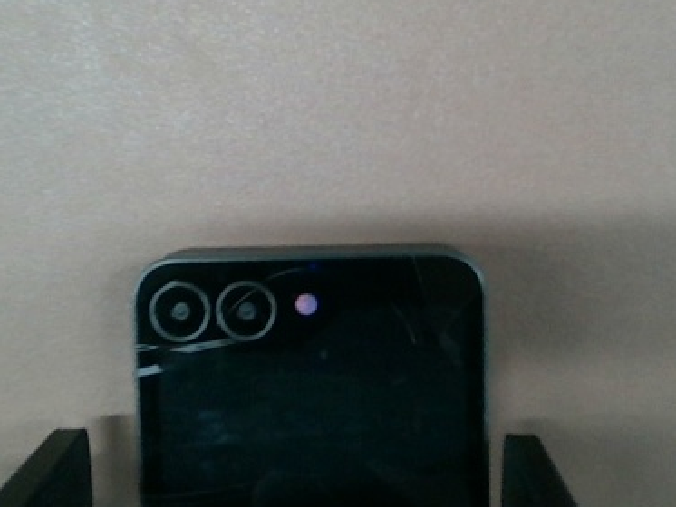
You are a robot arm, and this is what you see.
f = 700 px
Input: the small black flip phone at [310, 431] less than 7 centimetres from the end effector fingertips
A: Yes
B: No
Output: A: Yes
